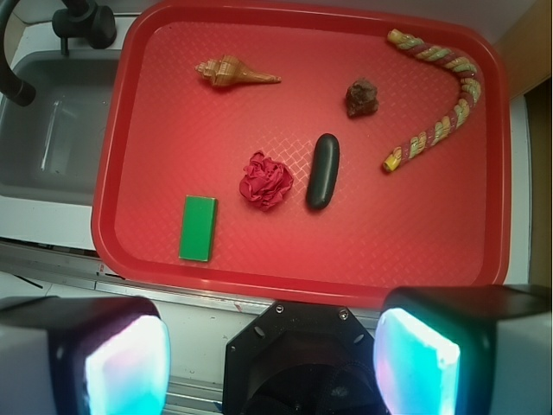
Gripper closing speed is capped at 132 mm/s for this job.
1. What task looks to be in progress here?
Probably picking up small objects from a tray, though nothing is grasped yet.
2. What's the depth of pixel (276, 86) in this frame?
~299 mm
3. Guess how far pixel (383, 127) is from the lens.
~287 mm
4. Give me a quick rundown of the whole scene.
A red tray holds a spiral shell, a small brown lump, a striped rope-like piece, a crumpled pinkish-red item, a dark oblong object and a green block. A grey sink with a black faucet is at the left. Black gripper hardware with two brightly glowing pads shows along the bottom edge.
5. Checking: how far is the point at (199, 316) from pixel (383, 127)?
~272 mm
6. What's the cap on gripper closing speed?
132 mm/s
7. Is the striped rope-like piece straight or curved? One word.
Curved
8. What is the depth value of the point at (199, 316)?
~294 mm
